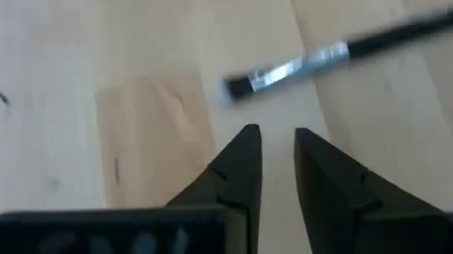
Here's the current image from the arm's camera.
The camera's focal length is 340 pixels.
(1) Tell me the horizontal and vertical moves to align the end effector with the brush at column 372, row 48. In centimeters, please.
Solution: right: 3.9 and up: 2.1
